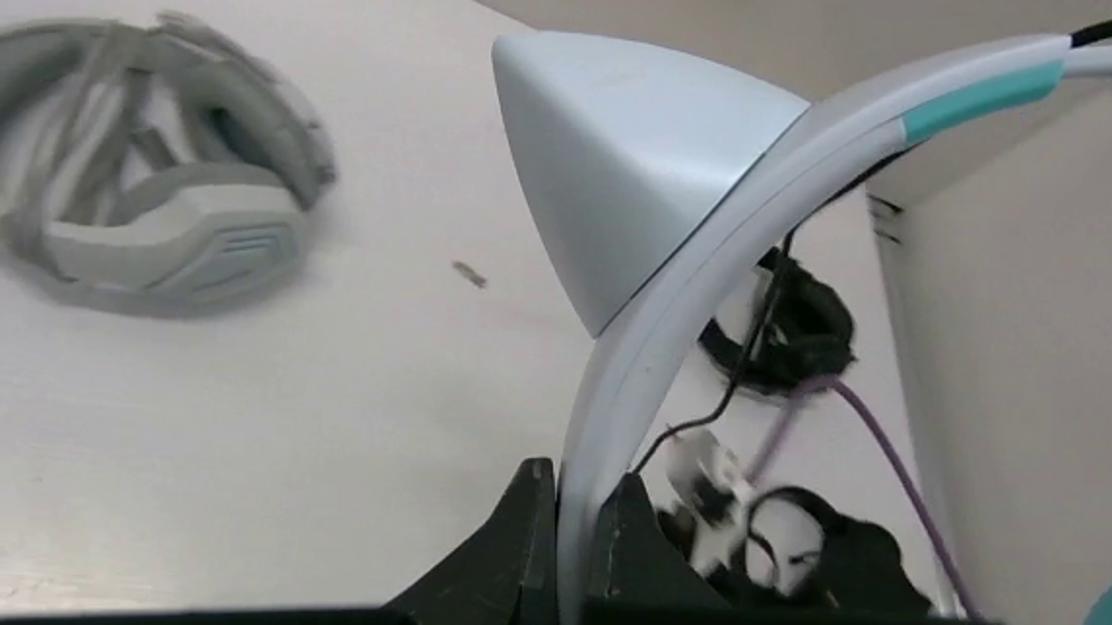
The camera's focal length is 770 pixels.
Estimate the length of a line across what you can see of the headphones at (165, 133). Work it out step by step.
Actual size ≈ 18.3 cm
Edge pixels: (165, 14), (165, 296)
Size in the image = 296 − 14 = 282 px
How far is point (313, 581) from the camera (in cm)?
49.2
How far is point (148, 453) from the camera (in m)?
0.466
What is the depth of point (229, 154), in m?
0.512
